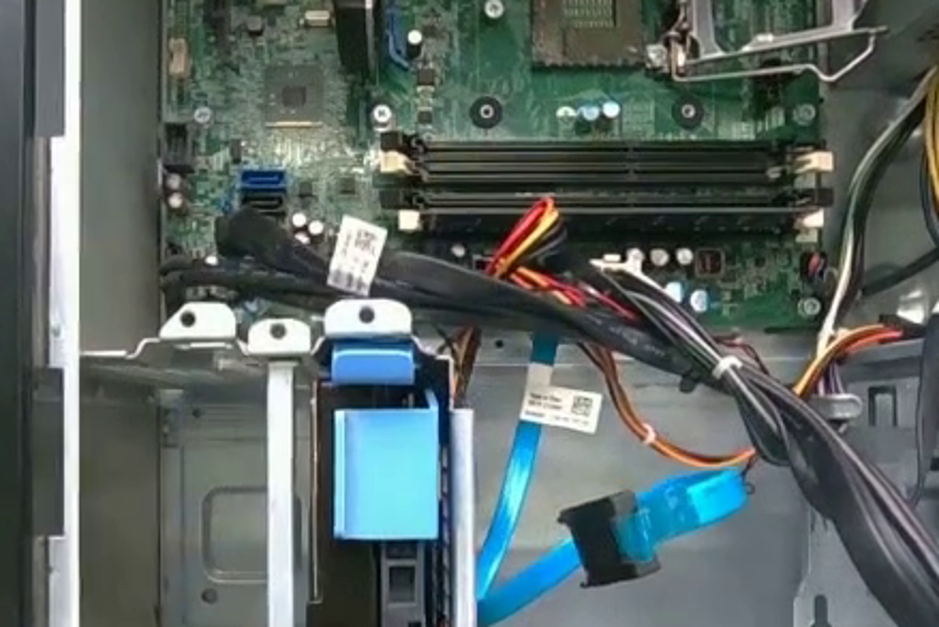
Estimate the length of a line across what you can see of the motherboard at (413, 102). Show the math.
Real size ≈ 24.4 cm
Edges: (165, 102), (820, 102)
Apparent size = 820 - 165 = 655 px
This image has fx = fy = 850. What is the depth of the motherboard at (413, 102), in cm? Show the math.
Depth = focal length * real size / apparent size = 850 * 24.4 / 655 = 31.7 cm
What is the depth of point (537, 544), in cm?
32.7
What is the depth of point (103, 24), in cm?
24.1
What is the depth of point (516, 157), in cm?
30.7
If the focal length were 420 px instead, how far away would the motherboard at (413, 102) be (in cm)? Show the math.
Depth = focal length * real size / apparent size = 420 * 24.4 / 655 = 15.6 cm
